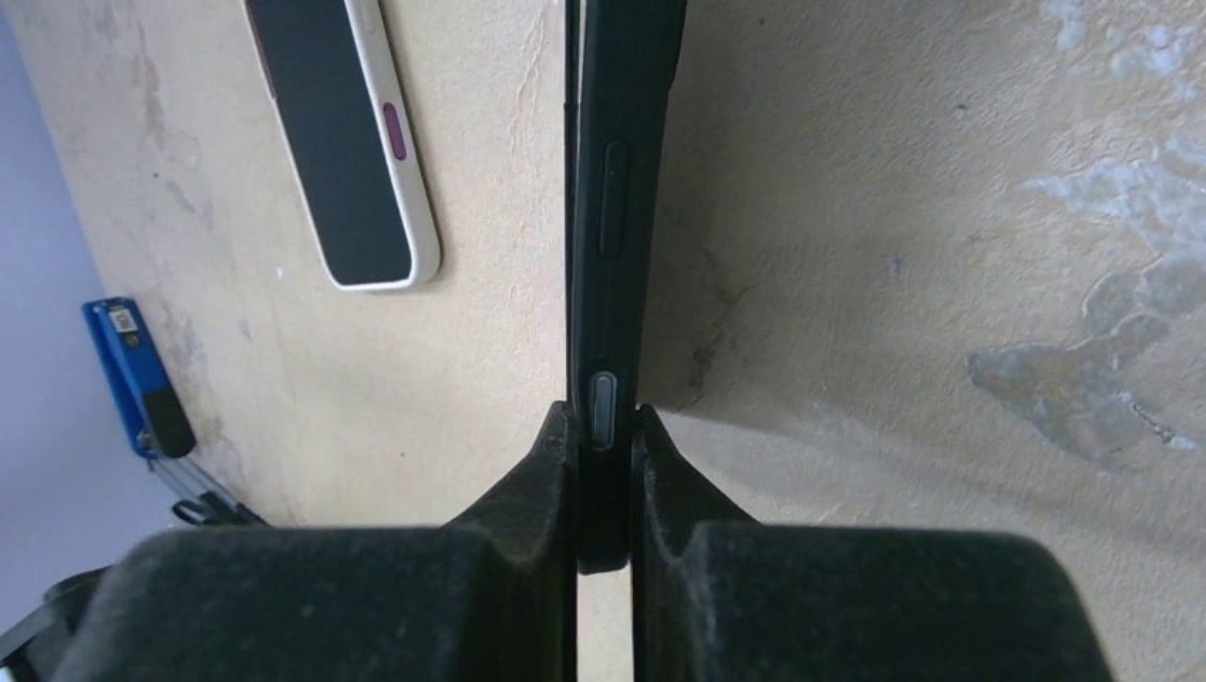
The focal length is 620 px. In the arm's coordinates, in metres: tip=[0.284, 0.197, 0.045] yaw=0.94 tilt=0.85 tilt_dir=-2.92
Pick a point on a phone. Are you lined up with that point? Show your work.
Phone: at (320, 36)
Going straight down, the gripper lands at: (689, 371)
Offset right in the picture ≈ -0.146 m
Offset up in the picture ≈ 0.094 m
Picture right, in the arm's axes = (cos(yaw), sin(yaw)) = (cos(0.94), sin(0.94)) = (0.590, 0.808)
Picture up, in the arm's axes = (-sin(yaw), cos(yaw)) = (-0.808, 0.590)
Move = offset right × picture right + offset up × picture up = -0.146 × (0.590, 0.808) + 0.094 × (-0.808, 0.590) = (-0.162, -0.063) m
Goal = tip + move = (0.284, 0.197) + (-0.162, -0.063) = (0.122, 0.134) m
Distance to move = √((-0.162)² + (-0.063)²) = 0.174 m
Lined up (within 0.02 m)? 0.174 ≥ 0.02, so no
